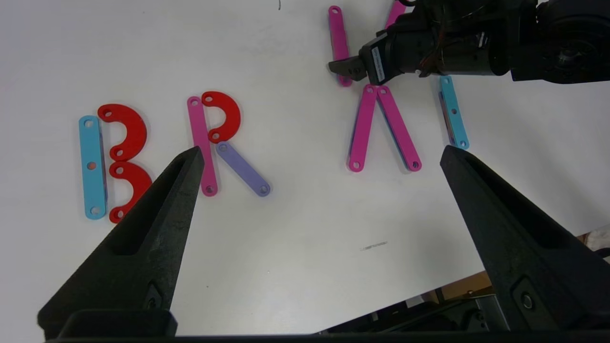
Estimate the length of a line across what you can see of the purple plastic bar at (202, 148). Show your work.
Actual span ≈ 13.1 cm
Endpoints: (193, 96), (211, 196)
Span in pixels = √((211 - 193)² + (196 - 96)²) = 102 px
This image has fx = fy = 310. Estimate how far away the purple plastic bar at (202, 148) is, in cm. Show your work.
Depth = focal length · actual span / span in pixels = 310 · 13.1 / 102 = 39.8 cm
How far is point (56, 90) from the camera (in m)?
0.37
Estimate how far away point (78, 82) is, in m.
0.37
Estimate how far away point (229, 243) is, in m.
0.36
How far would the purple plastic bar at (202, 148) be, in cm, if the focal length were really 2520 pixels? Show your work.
Depth = focal length · actual span / span in pixels = 2520 · 13.1 / 102 = 323.6 cm
